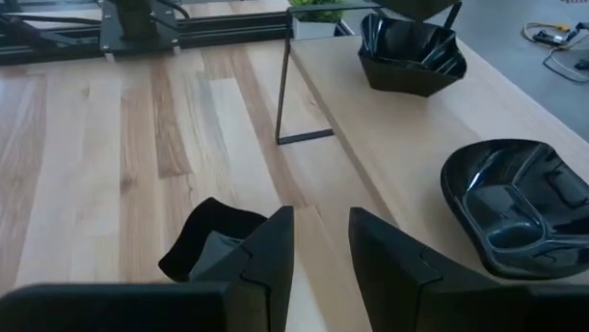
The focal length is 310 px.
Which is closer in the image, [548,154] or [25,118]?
[548,154]

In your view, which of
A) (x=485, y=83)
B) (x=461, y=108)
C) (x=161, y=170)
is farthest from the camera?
(x=161, y=170)

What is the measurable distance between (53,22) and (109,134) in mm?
311

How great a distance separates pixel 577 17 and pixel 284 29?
11.590 feet

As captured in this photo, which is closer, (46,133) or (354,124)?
(354,124)

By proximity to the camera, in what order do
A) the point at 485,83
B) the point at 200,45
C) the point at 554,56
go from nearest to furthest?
the point at 485,83, the point at 200,45, the point at 554,56

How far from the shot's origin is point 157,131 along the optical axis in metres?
0.422

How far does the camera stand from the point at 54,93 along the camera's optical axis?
1.490 feet

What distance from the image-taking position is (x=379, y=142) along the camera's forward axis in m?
0.235

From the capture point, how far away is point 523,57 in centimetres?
234.6

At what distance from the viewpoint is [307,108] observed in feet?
1.571

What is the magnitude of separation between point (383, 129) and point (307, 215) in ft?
0.501

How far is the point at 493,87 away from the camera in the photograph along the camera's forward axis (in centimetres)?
29.8

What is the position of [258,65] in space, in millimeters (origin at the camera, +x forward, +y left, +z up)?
(543, 62, 175)

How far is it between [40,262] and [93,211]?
6.4cm

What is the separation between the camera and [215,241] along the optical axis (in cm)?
32.6

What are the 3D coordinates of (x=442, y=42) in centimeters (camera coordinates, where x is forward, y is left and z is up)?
(28.7, -13.6, 11.3)

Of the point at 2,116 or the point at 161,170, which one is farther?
the point at 2,116

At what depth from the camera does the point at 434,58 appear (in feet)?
0.937

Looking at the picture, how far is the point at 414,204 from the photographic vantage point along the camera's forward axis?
0.661ft

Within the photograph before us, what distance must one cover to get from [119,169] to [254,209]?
0.576 ft

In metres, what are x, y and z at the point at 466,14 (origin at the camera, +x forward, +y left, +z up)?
(2.752, -1.513, 1.331)

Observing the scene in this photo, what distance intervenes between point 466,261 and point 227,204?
0.251 m
